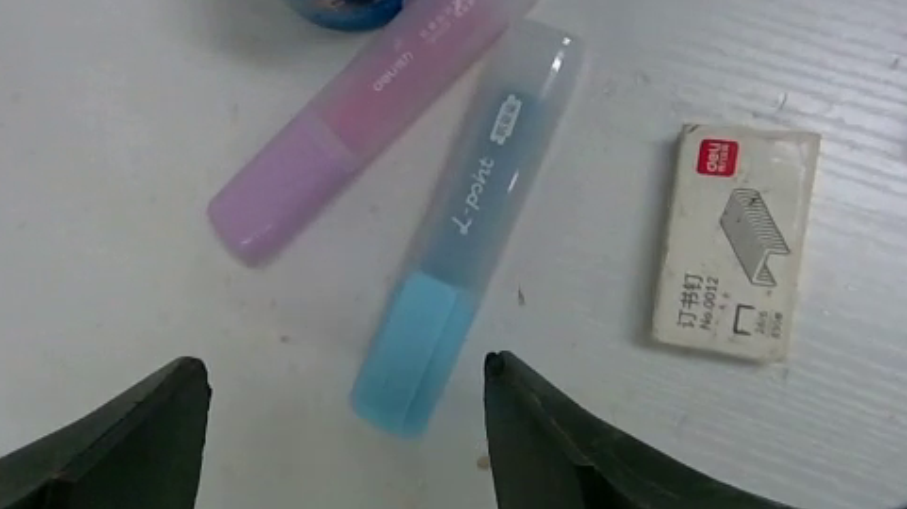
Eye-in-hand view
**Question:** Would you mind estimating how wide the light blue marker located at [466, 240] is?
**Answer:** 2.3cm.

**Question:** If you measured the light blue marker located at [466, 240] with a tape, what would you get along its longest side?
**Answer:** 11.7cm.

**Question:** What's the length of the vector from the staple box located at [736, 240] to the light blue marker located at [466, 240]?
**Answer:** 6.5cm.

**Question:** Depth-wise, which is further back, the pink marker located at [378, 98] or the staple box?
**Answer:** The pink marker.

